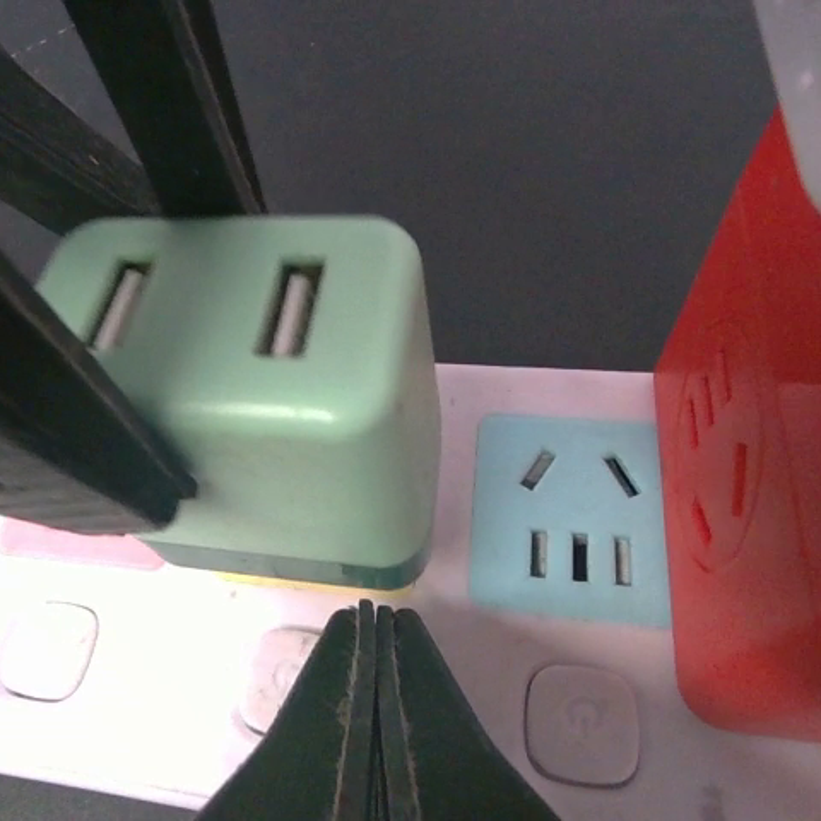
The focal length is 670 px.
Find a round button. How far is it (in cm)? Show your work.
Pixel: (582, 727)
Edges: (525, 726), (638, 726)
Span in the image = 638 - 525 = 113 px
Physical span: about 1.5 cm
Depth = focal length * physical span / span in the image = 670 * 1.5 / 113 = 8.9 cm
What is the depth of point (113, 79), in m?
0.064
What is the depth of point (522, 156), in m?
0.189
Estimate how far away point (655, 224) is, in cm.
17.0
